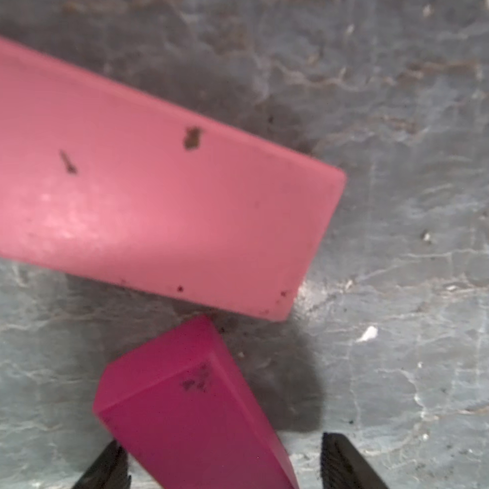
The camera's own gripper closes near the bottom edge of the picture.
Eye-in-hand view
Where is the pink block at pixel <85, 180> relative to my fingertips, in my own frame?
You'd move 2 centimeters left, 8 centimeters up and 1 centimeter back.

